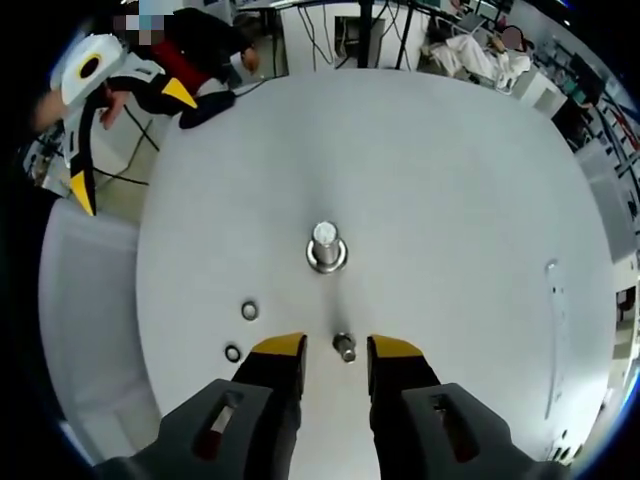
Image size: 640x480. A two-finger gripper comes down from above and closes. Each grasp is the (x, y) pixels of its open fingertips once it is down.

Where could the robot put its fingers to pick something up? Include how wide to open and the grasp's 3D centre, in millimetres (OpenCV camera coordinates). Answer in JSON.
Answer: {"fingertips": [[300, 252], [352, 247]], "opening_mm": 41, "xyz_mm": [-1, 4, 165]}

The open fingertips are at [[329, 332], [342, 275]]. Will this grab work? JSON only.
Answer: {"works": false, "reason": "finger_hits_object"}

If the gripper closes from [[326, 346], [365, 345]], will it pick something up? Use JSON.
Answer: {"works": true}

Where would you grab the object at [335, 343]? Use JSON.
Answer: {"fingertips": [[342, 329], [345, 367]]}

